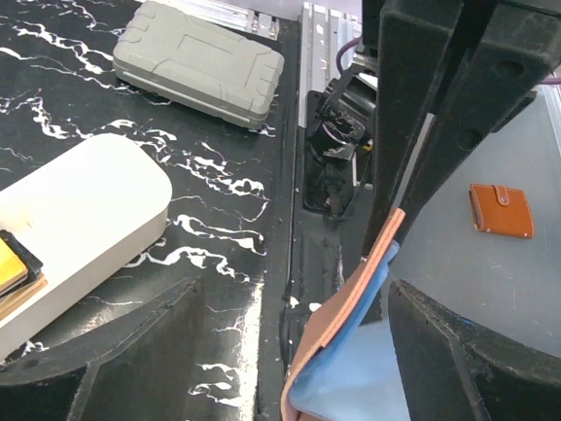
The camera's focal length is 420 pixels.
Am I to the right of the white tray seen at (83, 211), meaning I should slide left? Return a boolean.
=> True
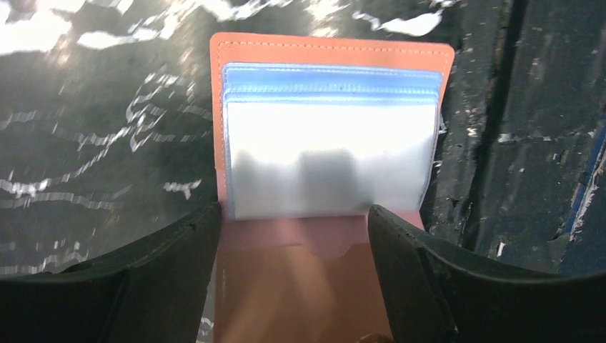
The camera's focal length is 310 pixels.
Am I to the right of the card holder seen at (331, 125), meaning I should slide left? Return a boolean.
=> False
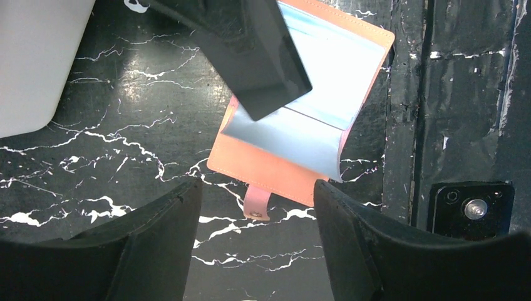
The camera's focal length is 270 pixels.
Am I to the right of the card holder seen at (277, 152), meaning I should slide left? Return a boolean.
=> False
